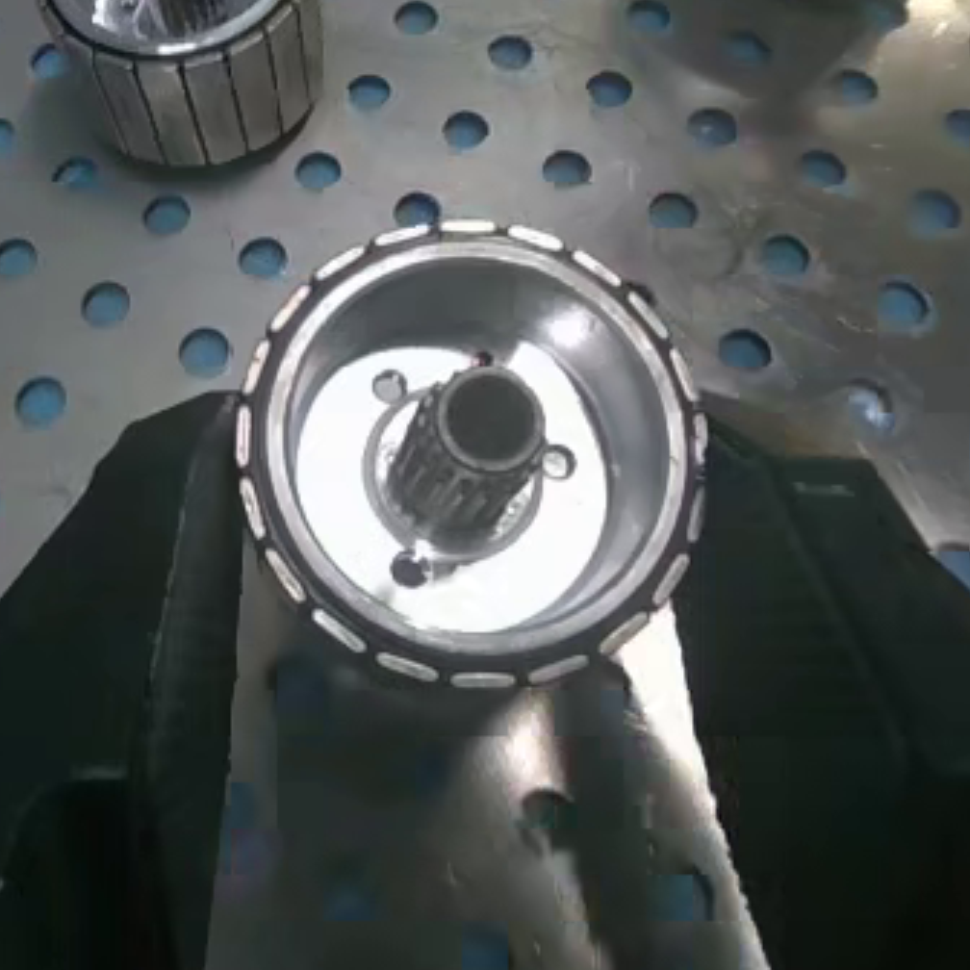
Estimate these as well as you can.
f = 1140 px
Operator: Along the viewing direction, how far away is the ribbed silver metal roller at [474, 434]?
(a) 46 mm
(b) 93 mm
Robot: b
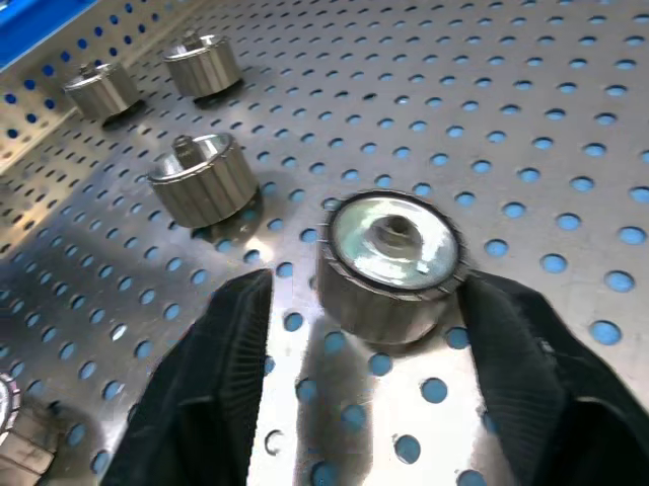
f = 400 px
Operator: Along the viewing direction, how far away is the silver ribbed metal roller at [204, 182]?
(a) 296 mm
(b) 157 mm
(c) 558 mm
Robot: b
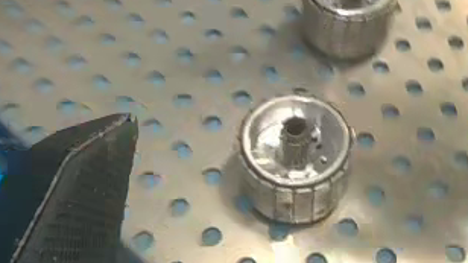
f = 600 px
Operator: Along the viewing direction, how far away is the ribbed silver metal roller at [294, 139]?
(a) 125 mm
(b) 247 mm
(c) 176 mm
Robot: c
